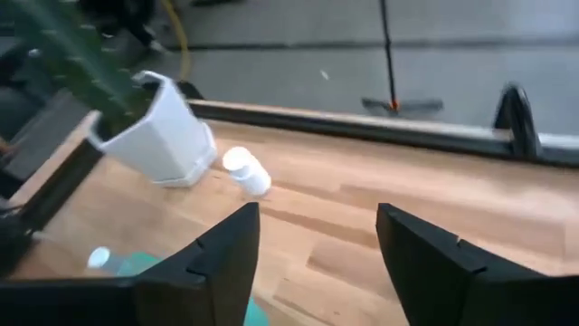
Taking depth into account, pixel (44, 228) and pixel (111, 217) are 176 millimetres apart.
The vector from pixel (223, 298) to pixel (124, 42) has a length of 3644 millimetres.
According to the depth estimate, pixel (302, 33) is 2289 millimetres from the camera.
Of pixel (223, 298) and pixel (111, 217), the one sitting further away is pixel (111, 217).
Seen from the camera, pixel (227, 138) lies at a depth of 521 millimetres.
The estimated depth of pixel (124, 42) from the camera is 2997 millimetres.
